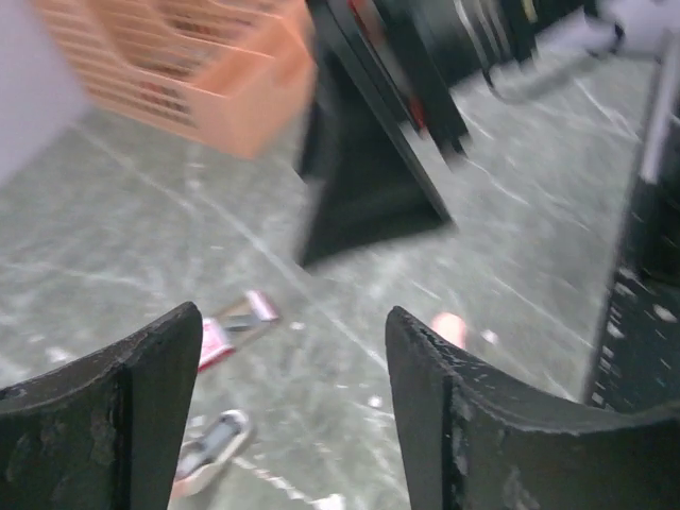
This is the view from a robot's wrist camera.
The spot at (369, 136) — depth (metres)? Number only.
0.188
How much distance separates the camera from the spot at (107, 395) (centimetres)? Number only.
7.8
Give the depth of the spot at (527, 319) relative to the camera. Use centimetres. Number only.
38.1
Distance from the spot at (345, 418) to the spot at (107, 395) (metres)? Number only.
0.291
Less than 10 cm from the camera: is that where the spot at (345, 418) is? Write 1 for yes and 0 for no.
0
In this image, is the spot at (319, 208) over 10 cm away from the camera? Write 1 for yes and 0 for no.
1
